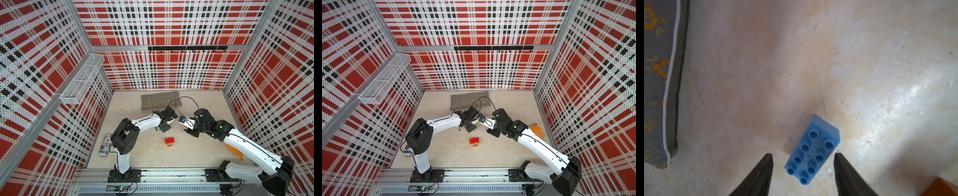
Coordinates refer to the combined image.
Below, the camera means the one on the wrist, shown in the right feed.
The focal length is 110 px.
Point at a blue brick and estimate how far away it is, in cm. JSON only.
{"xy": [812, 149], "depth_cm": 11.0}
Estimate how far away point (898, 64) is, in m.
0.095
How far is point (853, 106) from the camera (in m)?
0.110
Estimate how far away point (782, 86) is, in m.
0.125
